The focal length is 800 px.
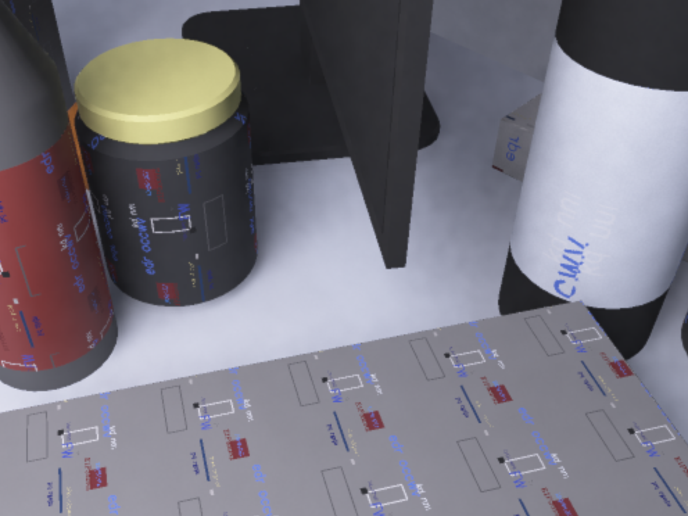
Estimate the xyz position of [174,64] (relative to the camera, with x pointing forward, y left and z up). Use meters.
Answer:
(0.375, 0.081, 0.092)

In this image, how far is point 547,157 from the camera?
1.132 feet

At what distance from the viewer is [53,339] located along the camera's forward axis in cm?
35.4

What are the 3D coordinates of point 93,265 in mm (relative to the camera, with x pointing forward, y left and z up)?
(357, 114, -3)

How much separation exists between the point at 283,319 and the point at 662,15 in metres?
0.224

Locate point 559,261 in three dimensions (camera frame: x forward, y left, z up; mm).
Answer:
(363, -95, -1)

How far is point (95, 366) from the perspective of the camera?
38.2 cm

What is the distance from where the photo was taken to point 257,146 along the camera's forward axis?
51.6cm

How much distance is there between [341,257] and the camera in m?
0.452

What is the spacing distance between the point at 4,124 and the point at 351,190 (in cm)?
25.1

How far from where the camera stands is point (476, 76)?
1.997 feet

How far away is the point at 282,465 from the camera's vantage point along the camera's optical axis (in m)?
0.286

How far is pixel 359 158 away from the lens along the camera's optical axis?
355 mm

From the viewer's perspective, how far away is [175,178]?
0.358m
